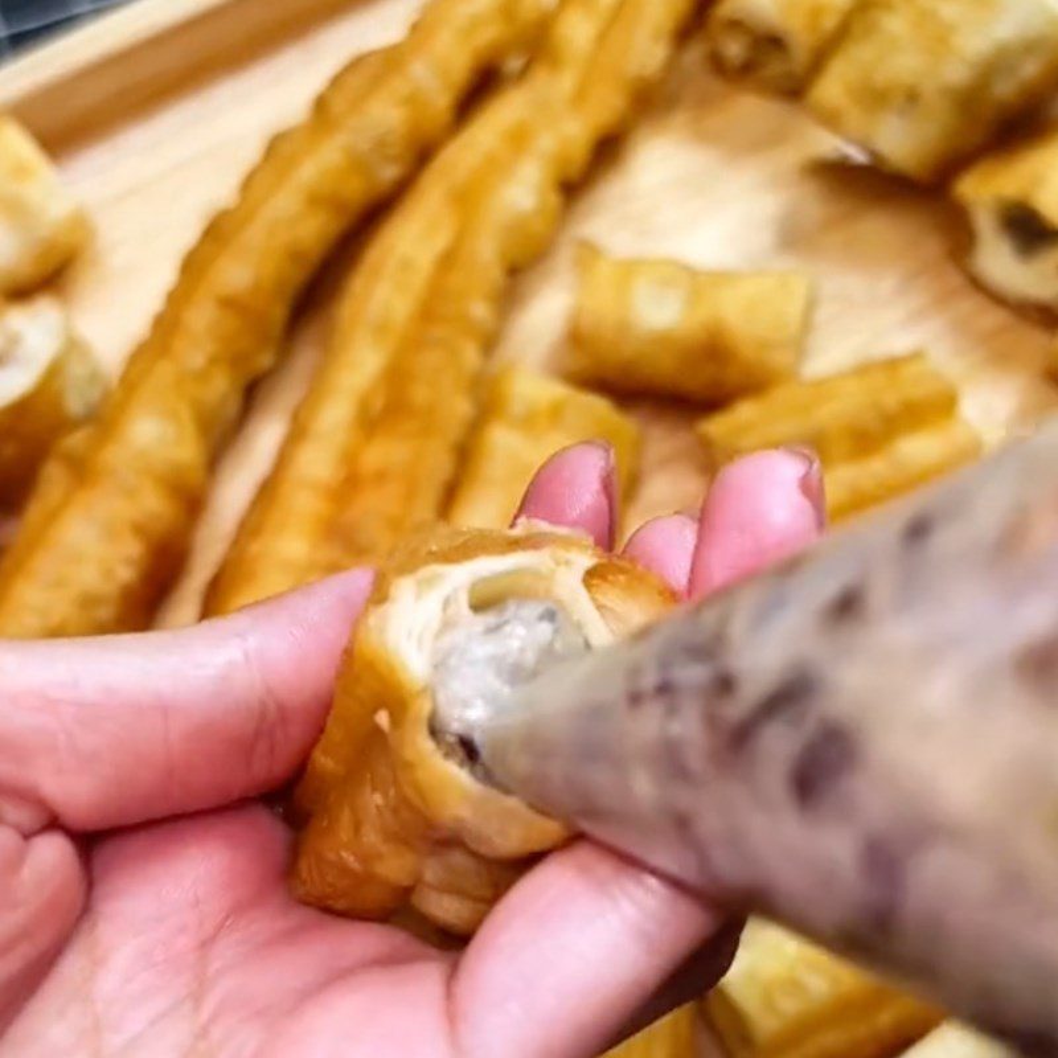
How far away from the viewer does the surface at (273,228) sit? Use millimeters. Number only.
429
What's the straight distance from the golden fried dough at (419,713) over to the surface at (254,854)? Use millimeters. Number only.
53
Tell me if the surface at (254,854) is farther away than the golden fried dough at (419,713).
Yes
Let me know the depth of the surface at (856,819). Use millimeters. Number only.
228
